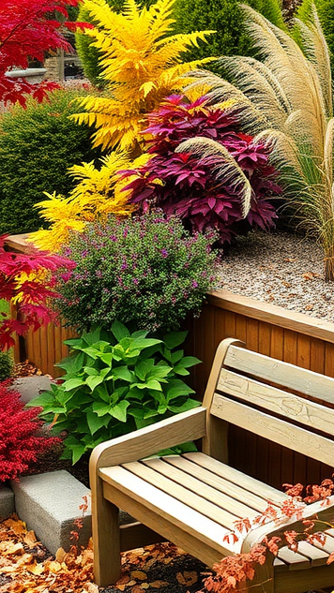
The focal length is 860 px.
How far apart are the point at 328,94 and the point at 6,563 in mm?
2771

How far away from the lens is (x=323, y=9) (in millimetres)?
5674

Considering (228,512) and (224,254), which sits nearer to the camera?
(228,512)

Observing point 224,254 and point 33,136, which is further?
point 33,136

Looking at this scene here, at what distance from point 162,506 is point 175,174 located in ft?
7.16

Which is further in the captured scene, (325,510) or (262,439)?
(262,439)

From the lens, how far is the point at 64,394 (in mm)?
4033

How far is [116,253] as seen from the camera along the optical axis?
4.18 m

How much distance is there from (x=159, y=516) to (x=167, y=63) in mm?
3750

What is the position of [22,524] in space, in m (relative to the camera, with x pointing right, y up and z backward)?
(-0.67, -1.04, -3.89)

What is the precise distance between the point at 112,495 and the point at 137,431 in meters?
0.29

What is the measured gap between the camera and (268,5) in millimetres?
6256

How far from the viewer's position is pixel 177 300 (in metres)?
4.01

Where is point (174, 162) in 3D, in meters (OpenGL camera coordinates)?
(0.04, 0.72, -4.73)

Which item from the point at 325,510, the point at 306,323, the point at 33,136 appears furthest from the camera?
the point at 33,136

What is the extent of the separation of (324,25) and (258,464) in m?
3.17

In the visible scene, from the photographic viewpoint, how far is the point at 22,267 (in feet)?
13.0

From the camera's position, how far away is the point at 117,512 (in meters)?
3.36

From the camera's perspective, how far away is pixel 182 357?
4.24 meters

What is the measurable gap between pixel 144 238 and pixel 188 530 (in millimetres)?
1784

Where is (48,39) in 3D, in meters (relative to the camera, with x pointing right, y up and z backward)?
(-0.55, 1.18, -4.05)

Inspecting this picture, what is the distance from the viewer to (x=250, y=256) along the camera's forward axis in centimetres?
487

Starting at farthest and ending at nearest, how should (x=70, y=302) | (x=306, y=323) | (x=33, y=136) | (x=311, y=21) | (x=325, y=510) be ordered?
(x=33, y=136)
(x=311, y=21)
(x=70, y=302)
(x=306, y=323)
(x=325, y=510)
